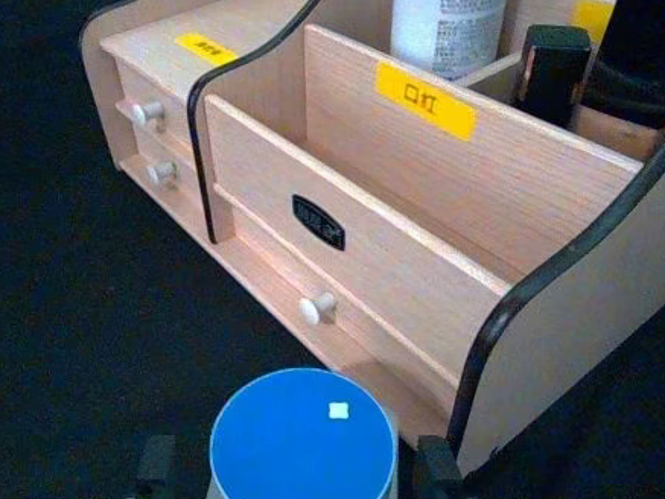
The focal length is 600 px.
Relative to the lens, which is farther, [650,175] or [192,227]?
[192,227]

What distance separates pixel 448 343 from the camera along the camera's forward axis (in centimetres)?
19.7

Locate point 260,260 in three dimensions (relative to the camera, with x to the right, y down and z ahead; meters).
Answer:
(-0.037, 0.006, 0.302)

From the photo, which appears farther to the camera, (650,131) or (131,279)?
(131,279)

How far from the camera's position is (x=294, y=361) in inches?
10.51

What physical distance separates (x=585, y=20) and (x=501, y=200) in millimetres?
77

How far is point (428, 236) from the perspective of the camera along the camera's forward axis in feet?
0.615

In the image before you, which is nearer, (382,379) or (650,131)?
(650,131)

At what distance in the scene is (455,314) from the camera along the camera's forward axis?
18.8 centimetres

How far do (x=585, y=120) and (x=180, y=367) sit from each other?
18.8 cm

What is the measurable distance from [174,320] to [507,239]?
0.508 ft

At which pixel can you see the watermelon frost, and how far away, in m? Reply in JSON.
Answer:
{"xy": [303, 452], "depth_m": 0.170}

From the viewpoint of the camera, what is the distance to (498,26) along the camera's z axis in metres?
0.248

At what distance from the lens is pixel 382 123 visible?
10.34 inches

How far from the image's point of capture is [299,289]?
0.940 ft

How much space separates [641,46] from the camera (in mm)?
192

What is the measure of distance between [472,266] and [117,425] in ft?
0.523

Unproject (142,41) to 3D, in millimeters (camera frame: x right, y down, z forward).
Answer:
(-103, -113, 319)
